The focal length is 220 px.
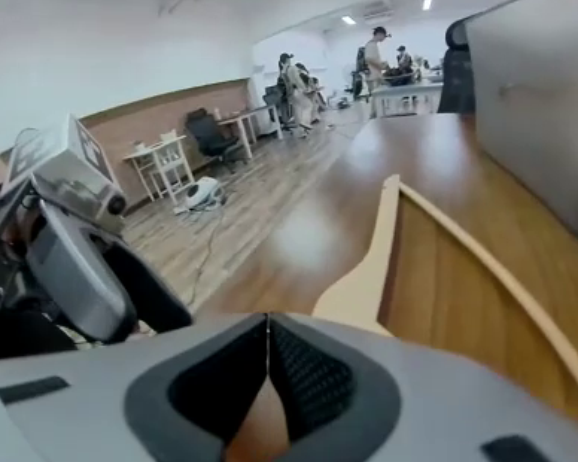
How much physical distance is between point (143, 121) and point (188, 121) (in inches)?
28.40

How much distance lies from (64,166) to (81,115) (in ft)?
10.541

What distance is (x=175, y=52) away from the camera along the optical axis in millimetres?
2599

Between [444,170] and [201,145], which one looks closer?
[444,170]

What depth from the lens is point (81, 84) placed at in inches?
67.34

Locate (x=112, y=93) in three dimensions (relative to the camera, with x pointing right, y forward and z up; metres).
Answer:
(-2.301, 2.069, 1.760)

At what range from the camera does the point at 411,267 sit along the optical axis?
0.194 m

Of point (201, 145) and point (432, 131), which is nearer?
point (432, 131)

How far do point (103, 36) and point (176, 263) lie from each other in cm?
316.8

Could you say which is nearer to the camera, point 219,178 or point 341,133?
point 219,178

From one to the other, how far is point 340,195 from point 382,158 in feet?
0.543

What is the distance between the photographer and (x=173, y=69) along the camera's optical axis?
267.2 cm

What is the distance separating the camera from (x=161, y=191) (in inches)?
117.79

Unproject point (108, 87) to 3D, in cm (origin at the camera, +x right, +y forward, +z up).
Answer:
(-233.8, 199.6, 182.0)

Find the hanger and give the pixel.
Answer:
(386, 249)

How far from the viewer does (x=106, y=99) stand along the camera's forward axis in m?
2.034

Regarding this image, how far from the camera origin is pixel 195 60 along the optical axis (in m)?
2.932

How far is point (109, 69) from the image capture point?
6.323 feet
